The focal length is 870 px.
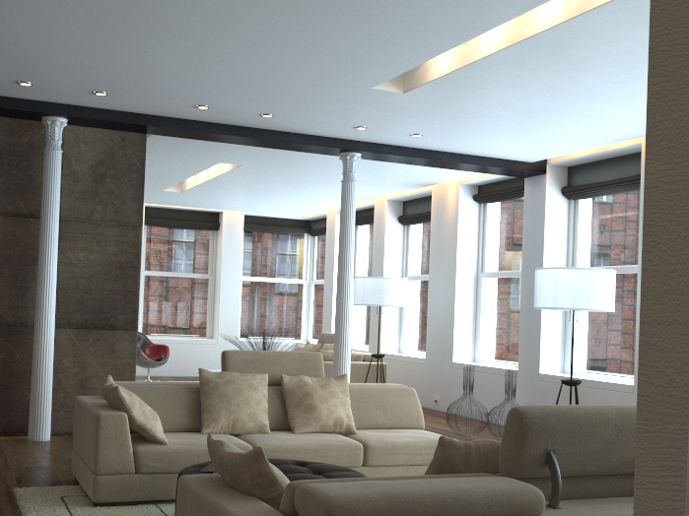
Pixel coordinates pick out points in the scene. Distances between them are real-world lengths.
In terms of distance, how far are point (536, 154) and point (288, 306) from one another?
8154 millimetres

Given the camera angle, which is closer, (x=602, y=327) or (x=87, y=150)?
(x=87, y=150)

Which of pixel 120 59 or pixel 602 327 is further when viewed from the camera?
pixel 602 327

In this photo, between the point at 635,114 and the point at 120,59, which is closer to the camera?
the point at 120,59

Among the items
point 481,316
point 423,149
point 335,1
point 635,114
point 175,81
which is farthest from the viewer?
point 481,316

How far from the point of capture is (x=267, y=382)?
6.22 meters

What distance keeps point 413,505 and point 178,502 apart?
107 cm

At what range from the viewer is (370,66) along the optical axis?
6244 millimetres

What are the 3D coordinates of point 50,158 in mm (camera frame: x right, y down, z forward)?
(-2627, -895, 7752)

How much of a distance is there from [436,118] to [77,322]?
149 inches

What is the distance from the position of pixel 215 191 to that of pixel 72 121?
5.20 metres

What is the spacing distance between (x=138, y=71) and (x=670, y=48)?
5.57m

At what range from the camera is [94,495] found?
513cm

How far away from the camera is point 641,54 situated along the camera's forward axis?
5787 millimetres

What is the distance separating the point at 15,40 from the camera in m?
5.88

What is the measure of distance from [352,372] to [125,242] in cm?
442

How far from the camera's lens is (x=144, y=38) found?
5760 millimetres

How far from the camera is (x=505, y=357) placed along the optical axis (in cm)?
1088

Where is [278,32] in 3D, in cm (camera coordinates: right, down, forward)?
(-42, -142, 556)

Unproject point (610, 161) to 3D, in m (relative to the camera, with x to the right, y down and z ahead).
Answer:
(2.79, -1.02, 9.36)

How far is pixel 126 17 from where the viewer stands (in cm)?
534

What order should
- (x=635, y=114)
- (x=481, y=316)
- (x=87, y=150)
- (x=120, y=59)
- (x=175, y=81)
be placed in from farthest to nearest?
(x=481, y=316)
(x=87, y=150)
(x=635, y=114)
(x=175, y=81)
(x=120, y=59)

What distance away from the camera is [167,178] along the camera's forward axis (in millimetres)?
11971
